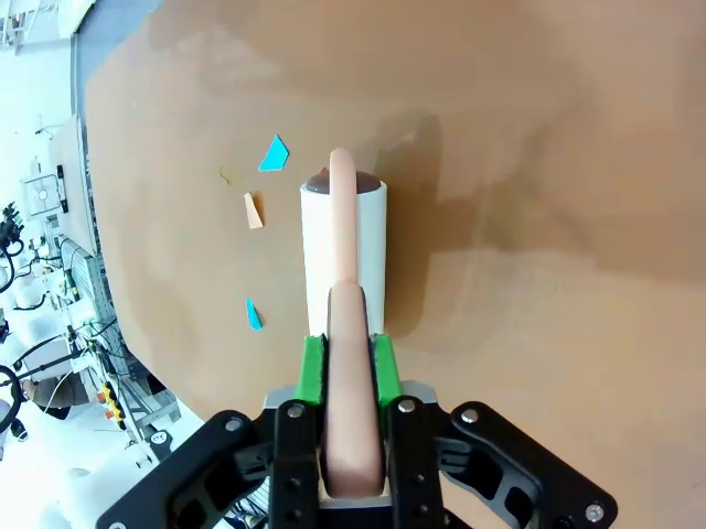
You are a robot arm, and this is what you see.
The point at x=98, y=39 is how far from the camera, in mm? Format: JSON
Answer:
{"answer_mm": 2802}
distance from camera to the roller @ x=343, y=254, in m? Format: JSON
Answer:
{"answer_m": 0.185}
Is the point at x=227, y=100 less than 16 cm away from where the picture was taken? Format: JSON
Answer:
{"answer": false}
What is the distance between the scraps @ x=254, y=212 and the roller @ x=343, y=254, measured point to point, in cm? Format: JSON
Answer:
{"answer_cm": 17.5}
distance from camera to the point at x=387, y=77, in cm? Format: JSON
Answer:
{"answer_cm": 22.0}
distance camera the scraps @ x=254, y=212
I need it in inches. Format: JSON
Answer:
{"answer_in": 13.1}
